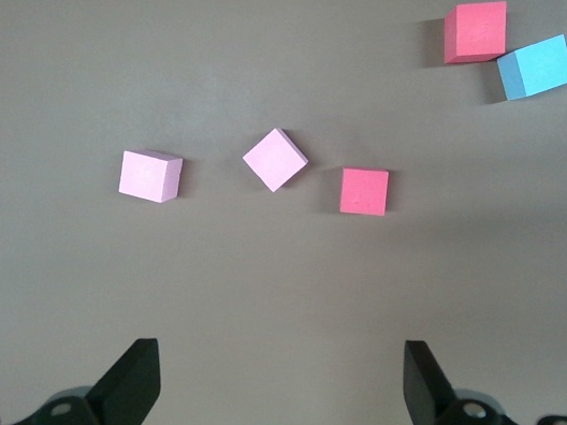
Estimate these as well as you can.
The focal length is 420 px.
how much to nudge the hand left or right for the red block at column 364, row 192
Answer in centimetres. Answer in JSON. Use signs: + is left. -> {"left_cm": -8.7}
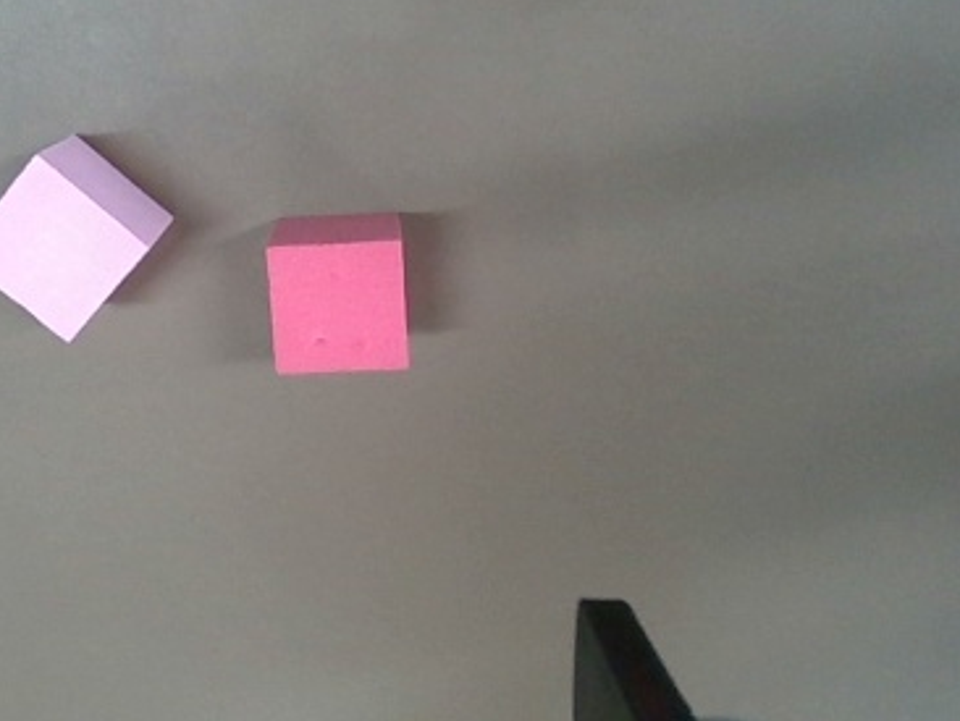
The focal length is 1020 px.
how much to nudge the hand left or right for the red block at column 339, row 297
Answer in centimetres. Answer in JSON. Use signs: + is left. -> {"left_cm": -1.0}
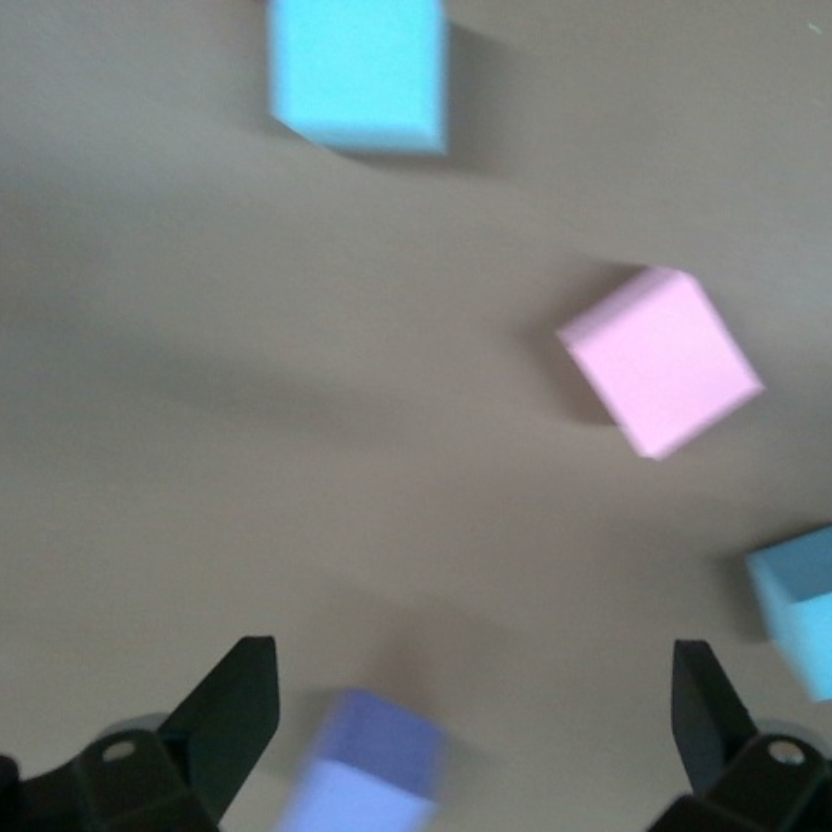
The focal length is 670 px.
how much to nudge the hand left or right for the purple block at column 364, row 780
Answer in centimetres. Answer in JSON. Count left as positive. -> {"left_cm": 6.9}
